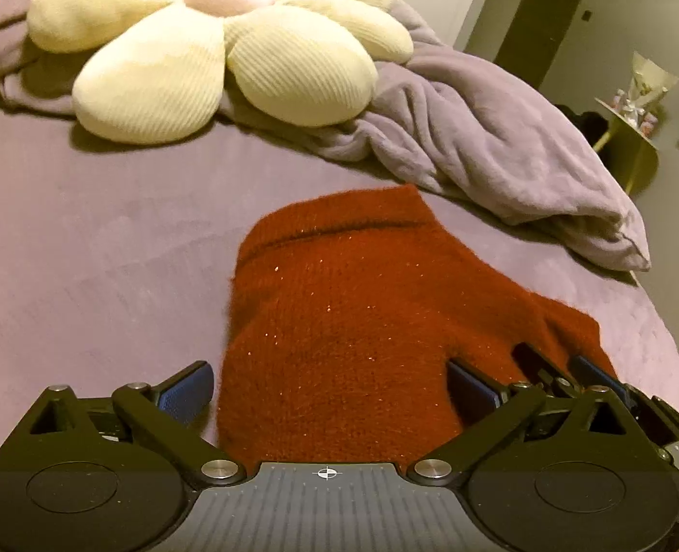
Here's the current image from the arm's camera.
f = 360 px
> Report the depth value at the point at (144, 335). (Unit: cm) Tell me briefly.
From the viewpoint of this photo, the point at (144, 335) is 17.4 centimeters away.
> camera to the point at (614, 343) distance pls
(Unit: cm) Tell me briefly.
Looking through the camera, the point at (614, 343) is about 27.9 centimeters away.
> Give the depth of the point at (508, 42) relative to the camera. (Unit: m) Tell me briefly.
Relative to the camera, the point at (508, 42) sits at a depth of 2.673 meters.
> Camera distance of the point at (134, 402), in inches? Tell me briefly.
The point at (134, 402) sits 3.2 inches from the camera.
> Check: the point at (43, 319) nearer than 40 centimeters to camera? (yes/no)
yes
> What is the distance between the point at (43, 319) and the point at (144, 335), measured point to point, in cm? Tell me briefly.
The distance from the point at (43, 319) to the point at (144, 335) is 6.8 centimeters.
